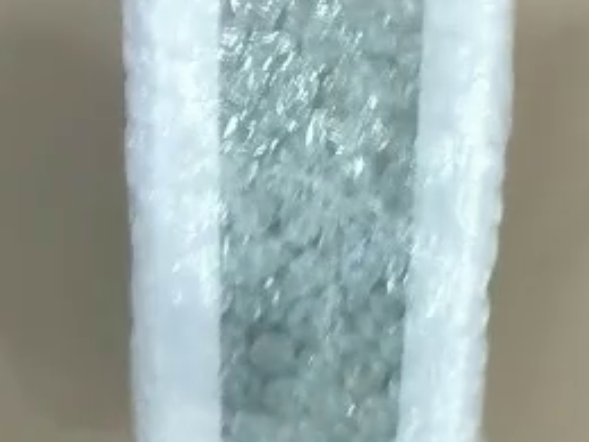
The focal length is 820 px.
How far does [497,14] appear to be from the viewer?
0.16 meters

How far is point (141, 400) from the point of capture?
0.587ft

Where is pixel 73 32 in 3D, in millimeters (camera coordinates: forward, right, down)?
(210, -58, -51)

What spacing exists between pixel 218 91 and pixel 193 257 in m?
0.03

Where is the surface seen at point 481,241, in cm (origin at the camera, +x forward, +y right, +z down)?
(17.2, 4.0, 0.4)

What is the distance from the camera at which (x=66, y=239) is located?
22.2 cm

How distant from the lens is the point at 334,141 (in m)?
0.17

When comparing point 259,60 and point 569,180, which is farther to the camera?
point 569,180

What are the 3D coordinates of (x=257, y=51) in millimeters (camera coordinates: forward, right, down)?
(160, -7, -33)

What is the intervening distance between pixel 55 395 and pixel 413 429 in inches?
4.34

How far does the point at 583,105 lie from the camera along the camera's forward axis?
0.22 m

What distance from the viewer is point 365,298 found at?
0.17 metres

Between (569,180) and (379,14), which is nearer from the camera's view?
(379,14)

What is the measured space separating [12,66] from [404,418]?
0.14 meters

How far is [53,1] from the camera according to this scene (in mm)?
208

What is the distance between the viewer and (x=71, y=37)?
21.0cm

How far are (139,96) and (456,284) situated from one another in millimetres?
77

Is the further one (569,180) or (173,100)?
(569,180)

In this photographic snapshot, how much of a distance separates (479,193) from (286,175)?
0.04 metres

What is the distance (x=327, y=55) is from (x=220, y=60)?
0.02 metres

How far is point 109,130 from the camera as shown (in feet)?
0.71
